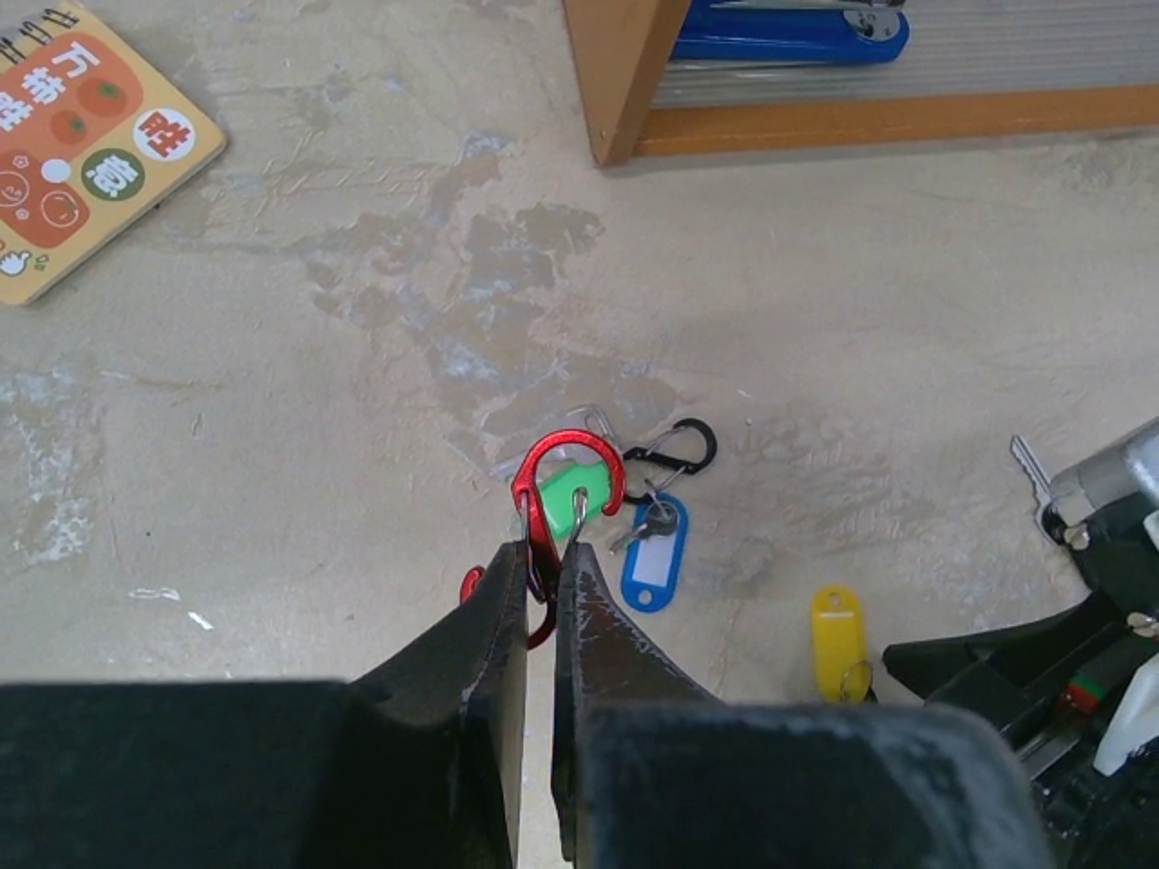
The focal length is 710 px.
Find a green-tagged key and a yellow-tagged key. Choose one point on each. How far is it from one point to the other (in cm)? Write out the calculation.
Green-tagged key: at (565, 484), depth ≈ 28.8 cm
Yellow-tagged key: at (842, 668), depth ≈ 29.2 cm
Offset across the image ≈ 13.9 cm
Depth offset = 29.2 - 28.8 = 0.4 cm
Straight-line distance = √(offset across the image² + depth offset²) = √(13.9² + 0.4²) = 13.9 cm
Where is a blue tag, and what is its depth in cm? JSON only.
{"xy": [654, 560], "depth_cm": 28.8}
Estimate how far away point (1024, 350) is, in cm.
33.9
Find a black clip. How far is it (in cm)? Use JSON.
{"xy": [641, 453], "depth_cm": 29.2}
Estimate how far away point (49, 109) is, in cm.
27.3
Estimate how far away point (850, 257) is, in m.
0.333
